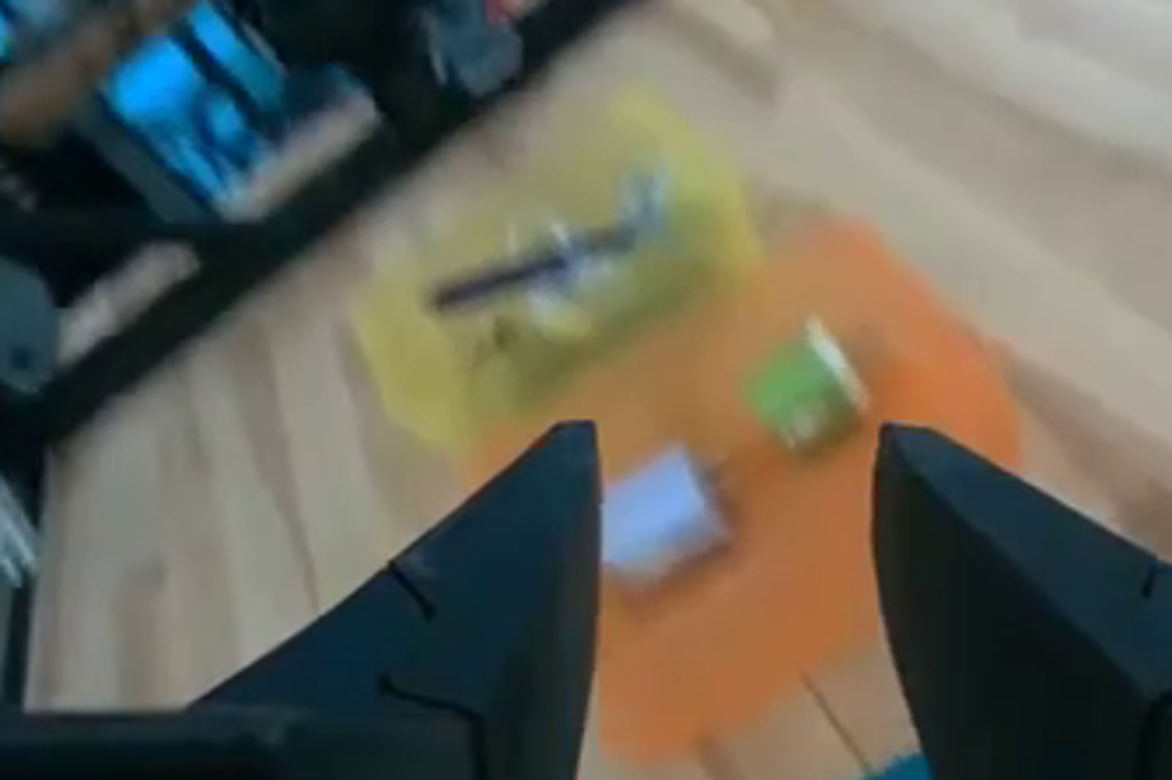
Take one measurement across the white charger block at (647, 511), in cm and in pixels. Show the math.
True size ≈ 3.9 cm
Endpoints: (628, 476), (678, 565)
Apparent size = √((678 - 628)² + (565 - 476)²) = 102 px
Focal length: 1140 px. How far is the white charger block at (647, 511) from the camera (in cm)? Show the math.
Depth = focal length · true size / apparent size = 1140 · 3.9 / 102 = 43.6 cm
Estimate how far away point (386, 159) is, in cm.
80.6
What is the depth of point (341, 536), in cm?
57.4
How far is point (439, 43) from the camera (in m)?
0.778
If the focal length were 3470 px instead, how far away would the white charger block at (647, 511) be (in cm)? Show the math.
Depth = focal length · true size / apparent size = 3470 · 3.9 / 102 = 132.7 cm
